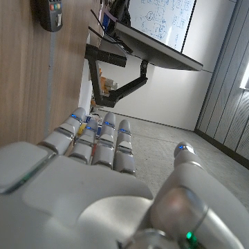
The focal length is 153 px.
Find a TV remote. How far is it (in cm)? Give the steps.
Position in the image: (49, 14)
Opposite edges: (37, 16), (61, 16)
Span in the image = 61 − 37 = 24 px
Real span ≈ 3.0 cm
Depth = focal length × real span / span in the image = 153 × 3.0 / 24 = 19.1 cm
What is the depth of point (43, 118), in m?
0.285
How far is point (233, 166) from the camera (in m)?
1.487
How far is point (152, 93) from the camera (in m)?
2.278
